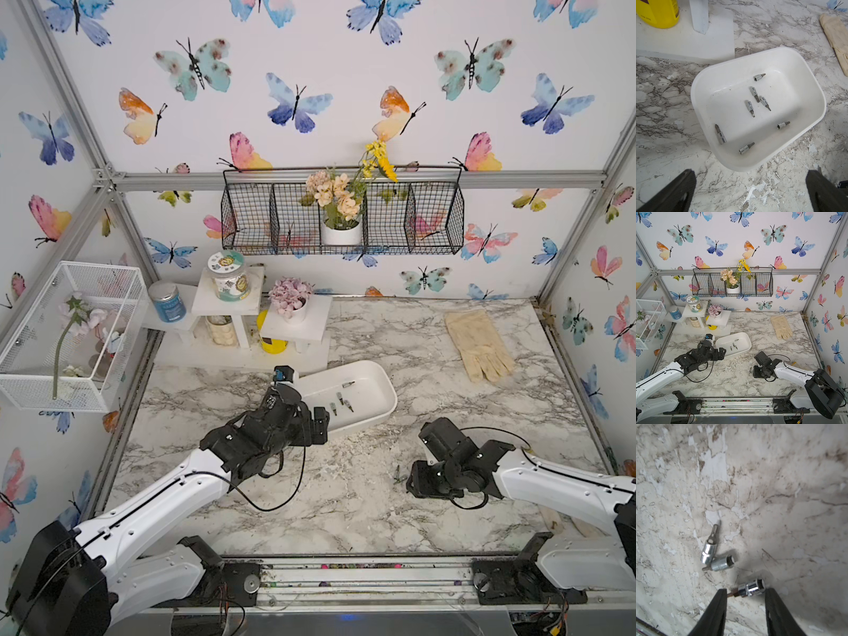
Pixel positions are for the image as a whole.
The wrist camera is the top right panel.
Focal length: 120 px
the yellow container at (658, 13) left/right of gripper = left
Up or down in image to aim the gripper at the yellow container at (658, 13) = up
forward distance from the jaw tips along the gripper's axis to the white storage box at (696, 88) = 11.1 cm
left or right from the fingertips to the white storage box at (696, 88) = left
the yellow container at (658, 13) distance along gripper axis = 18.8 cm
